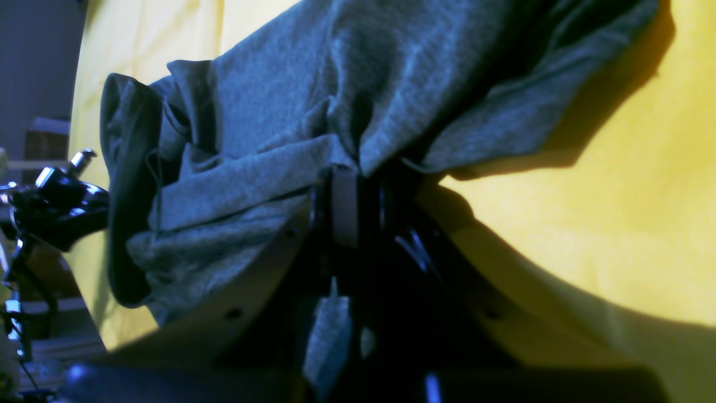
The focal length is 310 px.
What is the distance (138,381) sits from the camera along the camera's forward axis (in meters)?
0.036

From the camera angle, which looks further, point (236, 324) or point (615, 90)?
point (615, 90)

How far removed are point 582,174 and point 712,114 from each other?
27 mm

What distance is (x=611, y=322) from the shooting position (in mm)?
79

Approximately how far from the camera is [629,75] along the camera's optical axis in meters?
0.075

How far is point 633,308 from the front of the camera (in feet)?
0.250

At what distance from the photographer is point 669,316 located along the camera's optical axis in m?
0.072

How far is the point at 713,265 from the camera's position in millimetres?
67

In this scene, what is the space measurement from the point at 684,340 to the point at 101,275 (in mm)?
432

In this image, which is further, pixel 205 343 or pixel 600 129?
pixel 600 129

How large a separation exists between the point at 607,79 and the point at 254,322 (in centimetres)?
9.8

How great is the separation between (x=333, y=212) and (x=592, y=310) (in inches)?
3.00

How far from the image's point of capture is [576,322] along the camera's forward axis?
3.29 inches

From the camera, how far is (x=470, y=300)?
0.062 m

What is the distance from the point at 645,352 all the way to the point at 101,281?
0.426 meters

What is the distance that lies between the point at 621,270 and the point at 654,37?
57 millimetres

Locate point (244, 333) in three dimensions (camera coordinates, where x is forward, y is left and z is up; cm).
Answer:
(5.2, 1.9, -2.2)

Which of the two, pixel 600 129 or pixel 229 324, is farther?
pixel 600 129

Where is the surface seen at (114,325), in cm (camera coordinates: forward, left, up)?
(29.3, 23.6, -11.9)

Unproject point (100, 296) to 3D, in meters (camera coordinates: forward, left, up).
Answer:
(0.327, 0.278, -0.102)

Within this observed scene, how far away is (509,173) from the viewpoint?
0.092 meters
